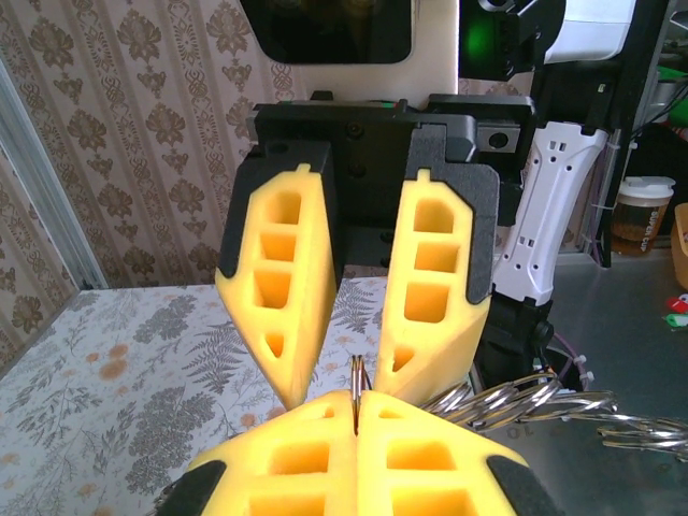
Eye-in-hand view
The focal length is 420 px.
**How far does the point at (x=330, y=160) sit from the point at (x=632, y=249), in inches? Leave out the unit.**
33.1

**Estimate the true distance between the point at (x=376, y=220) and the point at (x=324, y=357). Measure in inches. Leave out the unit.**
19.8

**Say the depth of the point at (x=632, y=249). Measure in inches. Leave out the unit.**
30.6

